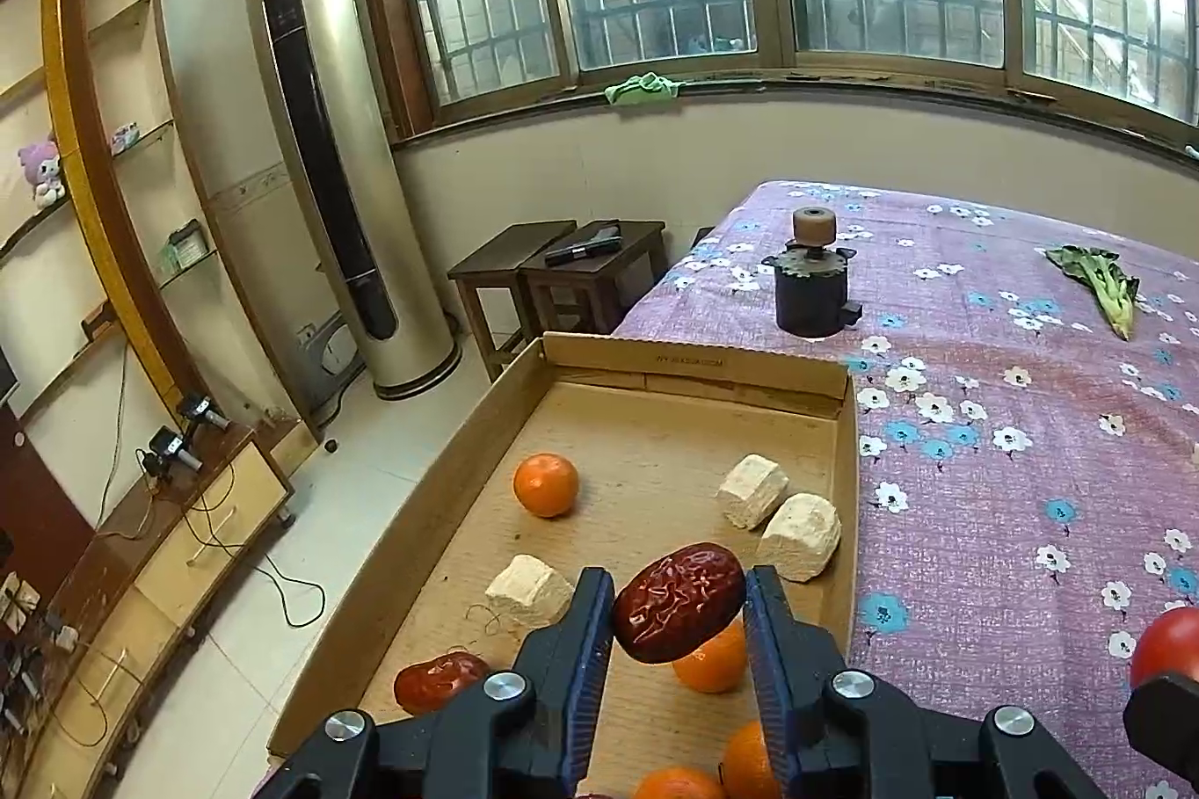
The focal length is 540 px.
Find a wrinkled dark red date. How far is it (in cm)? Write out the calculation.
Position in the image: (681, 598)
Edges: (620, 643), (738, 560)
Apparent size = √((738 − 620)² + (643 − 560)²) = 144 px
Physical size ≈ 3.1 cm
Distance = focal length × physical size / apparent size = 540 × 3.1 / 144 = 11.6 cm
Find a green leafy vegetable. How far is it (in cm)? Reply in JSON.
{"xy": [1096, 269], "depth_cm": 42.6}
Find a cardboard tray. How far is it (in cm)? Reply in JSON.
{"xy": [651, 424], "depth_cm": 33.0}
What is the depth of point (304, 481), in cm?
153.4
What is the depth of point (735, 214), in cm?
61.9
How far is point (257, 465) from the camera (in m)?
1.226
